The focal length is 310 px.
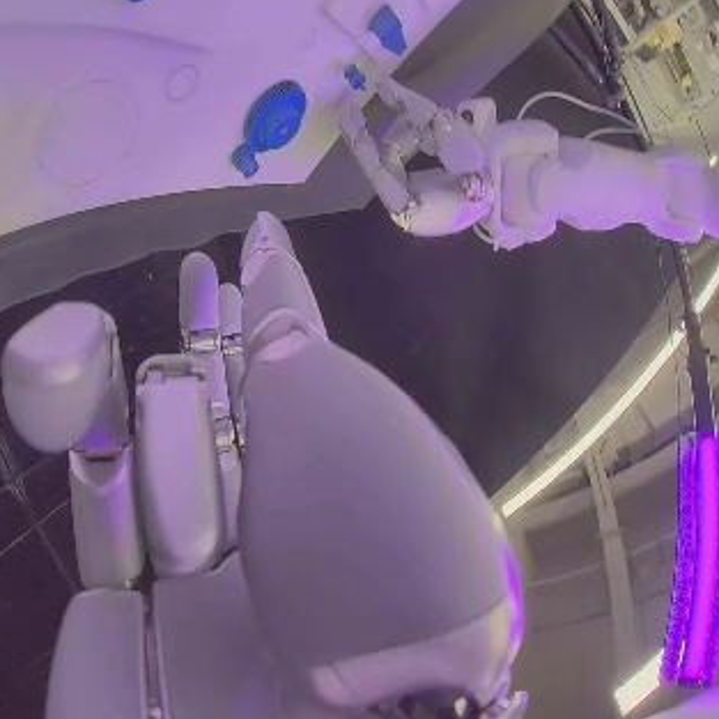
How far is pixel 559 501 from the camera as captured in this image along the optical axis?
250.7 centimetres

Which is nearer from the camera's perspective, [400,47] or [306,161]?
[400,47]

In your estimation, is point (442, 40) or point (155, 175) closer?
point (155, 175)

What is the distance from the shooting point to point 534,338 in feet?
2.997

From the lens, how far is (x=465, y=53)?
376 millimetres

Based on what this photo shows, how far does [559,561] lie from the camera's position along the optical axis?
2.455 metres

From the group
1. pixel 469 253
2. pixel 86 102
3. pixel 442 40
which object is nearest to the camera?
pixel 86 102

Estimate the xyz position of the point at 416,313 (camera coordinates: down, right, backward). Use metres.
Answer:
(-0.112, 0.177, -0.943)

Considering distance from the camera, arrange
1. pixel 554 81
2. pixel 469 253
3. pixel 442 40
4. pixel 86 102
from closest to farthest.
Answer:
pixel 86 102, pixel 442 40, pixel 554 81, pixel 469 253

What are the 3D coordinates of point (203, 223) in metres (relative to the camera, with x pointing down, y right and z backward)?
(-0.123, -0.172, -0.304)

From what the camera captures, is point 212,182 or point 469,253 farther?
point 469,253

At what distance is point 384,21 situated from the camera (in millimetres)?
193

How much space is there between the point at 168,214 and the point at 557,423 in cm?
120.6

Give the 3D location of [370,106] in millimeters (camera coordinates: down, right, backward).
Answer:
(-264, 23, -356)

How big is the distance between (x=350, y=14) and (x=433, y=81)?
0.287m

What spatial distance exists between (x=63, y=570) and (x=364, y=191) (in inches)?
37.67

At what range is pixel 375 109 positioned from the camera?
0.370 metres

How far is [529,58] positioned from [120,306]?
1065 millimetres

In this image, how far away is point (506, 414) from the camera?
39.76 inches

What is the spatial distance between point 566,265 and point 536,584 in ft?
9.458

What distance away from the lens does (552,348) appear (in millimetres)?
913

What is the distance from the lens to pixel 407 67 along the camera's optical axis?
317 millimetres

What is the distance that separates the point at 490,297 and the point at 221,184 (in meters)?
0.821
